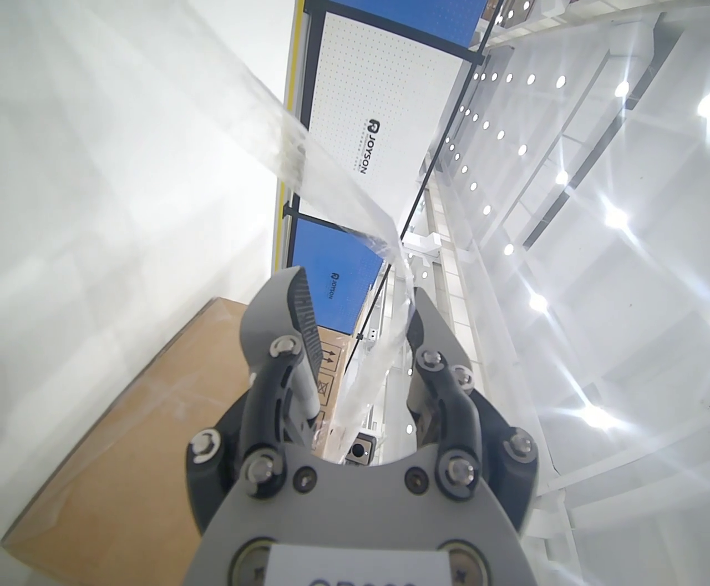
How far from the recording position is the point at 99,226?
0.462ft

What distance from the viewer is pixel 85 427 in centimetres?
16.4

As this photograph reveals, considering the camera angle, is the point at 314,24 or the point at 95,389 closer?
the point at 95,389

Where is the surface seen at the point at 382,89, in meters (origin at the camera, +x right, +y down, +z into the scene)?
(0.141, -1.440, 1.830)

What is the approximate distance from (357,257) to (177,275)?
99.70 inches

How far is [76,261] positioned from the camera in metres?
0.133

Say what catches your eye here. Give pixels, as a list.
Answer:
- clear plastic strip (312,166)

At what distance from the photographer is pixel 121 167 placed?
0.468ft

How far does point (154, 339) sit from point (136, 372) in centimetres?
2.8

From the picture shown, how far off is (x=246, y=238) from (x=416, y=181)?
83.99 inches

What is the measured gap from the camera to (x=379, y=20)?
1.588 m

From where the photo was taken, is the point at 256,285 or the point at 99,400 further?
the point at 256,285

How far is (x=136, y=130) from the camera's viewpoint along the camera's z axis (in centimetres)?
14.4

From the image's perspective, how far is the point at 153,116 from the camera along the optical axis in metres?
0.152

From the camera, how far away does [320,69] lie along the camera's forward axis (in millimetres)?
1809

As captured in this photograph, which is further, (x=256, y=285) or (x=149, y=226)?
(x=256, y=285)

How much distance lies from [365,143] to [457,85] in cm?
76.7

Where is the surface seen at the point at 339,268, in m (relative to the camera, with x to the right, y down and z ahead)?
(-0.241, -0.264, 2.853)
